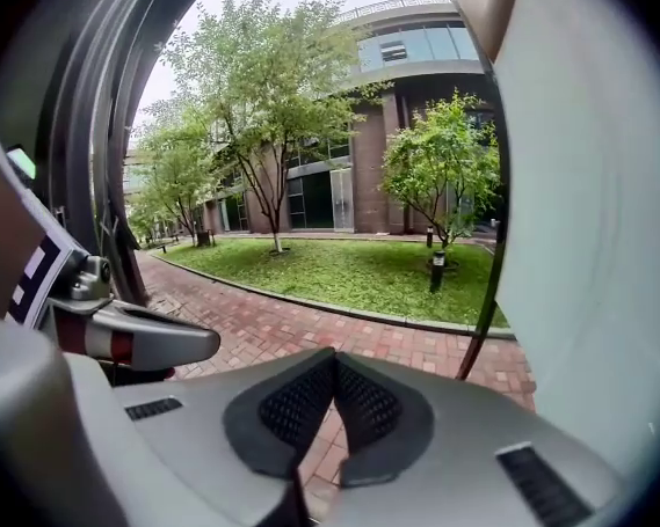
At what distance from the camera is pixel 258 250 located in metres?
5.036

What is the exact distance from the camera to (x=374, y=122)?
5086 millimetres

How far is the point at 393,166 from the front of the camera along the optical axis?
2604mm

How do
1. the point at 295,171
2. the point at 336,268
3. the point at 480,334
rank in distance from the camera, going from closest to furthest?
the point at 480,334, the point at 336,268, the point at 295,171

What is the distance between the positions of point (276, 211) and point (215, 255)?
2.664 metres

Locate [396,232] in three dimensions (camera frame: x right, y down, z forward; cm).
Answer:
(241.7, -114.6, 604.0)

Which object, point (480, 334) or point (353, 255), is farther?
point (353, 255)

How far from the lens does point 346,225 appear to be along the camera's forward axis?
23.555 ft

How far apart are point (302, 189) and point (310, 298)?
6709 mm

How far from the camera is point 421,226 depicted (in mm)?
5557

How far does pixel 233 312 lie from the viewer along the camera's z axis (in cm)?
204.0

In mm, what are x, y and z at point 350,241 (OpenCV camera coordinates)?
(646, -683, 5297)

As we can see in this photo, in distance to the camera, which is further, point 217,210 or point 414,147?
point 217,210

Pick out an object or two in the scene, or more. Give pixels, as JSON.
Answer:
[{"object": "door panel", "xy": [609, 224]}]

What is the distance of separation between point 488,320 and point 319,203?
7576 millimetres

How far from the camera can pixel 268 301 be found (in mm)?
2266

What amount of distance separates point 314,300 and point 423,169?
238.5 centimetres

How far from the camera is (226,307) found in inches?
84.64
